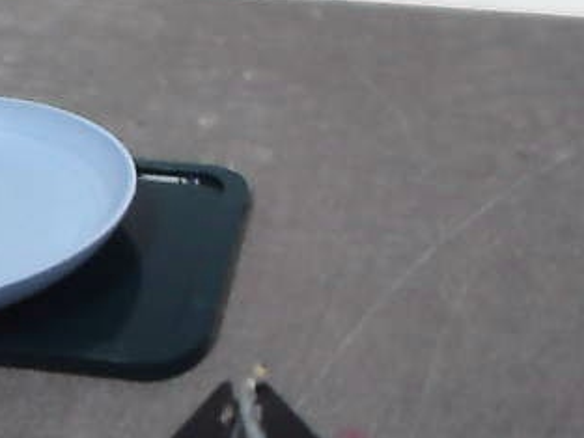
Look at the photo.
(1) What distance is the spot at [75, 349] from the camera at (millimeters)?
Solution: 317 mm
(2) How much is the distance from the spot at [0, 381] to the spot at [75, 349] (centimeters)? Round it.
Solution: 3 cm
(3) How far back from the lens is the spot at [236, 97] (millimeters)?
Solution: 551 mm
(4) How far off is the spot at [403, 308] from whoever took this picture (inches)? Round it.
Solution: 14 in
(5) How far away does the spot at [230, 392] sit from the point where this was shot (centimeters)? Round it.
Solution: 12 cm
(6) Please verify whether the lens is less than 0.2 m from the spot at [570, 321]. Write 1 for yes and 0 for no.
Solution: 0
